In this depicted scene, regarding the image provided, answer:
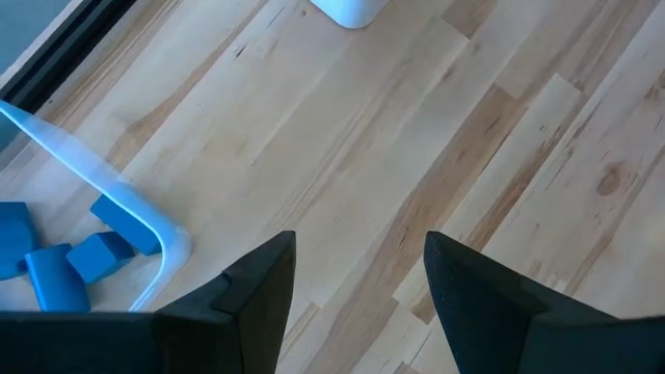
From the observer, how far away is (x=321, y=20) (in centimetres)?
32.8

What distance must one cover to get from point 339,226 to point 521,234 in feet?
0.58

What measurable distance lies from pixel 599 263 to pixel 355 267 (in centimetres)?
24.1

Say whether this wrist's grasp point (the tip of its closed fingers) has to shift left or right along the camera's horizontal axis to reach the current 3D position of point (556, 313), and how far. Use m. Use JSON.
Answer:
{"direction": "right", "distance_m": 0.029}

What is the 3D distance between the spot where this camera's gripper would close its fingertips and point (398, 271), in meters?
0.22

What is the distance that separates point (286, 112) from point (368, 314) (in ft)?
0.67

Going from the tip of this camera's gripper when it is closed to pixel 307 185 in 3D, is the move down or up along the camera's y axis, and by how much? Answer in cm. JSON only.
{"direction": "up", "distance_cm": 2.3}

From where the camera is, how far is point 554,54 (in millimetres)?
340

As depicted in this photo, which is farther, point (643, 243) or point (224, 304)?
point (643, 243)

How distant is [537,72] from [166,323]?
398 mm

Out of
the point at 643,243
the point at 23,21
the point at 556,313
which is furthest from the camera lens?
the point at 643,243

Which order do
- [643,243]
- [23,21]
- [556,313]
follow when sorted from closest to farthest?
[556,313], [23,21], [643,243]

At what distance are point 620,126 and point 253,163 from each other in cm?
37.1

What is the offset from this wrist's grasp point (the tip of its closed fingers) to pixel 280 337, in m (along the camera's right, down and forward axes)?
(-0.024, 0.019, -0.022)

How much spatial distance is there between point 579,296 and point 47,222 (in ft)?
1.65

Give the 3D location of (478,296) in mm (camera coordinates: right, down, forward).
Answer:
(32, 24, 75)

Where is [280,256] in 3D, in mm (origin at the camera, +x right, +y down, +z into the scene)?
(-14, 17, 85)

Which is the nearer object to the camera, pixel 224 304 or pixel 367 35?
pixel 224 304

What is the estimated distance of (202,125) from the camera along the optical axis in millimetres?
315

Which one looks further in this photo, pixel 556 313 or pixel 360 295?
pixel 360 295

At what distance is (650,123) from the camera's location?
0.34 m

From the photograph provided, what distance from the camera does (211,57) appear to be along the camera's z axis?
0.32m

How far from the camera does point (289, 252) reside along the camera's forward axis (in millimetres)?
93

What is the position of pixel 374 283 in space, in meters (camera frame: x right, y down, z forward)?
(0.037, 0.087, 0.315)

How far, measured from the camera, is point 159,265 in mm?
304

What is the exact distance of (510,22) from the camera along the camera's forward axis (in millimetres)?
339

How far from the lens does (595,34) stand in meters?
0.34
